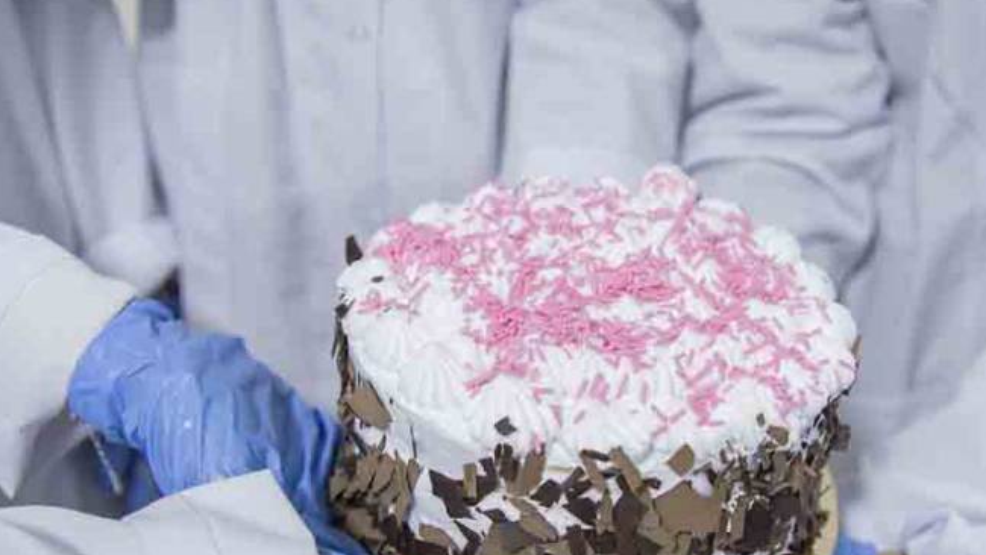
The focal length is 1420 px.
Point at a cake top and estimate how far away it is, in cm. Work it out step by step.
Pixel: (598, 323)
Opposite edges: (340, 299), (856, 338)
Apparent size = √((856 − 340)² + (338 − 299)²) = 517 px
Actual size ≈ 21.9 cm
Distance = focal length × actual size / apparent size = 1420 × 21.9 / 517 = 60.2 cm
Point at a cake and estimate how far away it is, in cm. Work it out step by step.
Pixel: (593, 411)
Opposite edges: (335, 348), (825, 464)
Apparent size = √((825 − 335)² + (464 − 348)²) = 504 px
Actual size ≈ 21.1 cm
Distance = focal length × actual size / apparent size = 1420 × 21.1 / 504 = 59.4 cm
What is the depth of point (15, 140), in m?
0.731
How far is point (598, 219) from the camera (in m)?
0.664
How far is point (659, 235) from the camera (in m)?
0.654
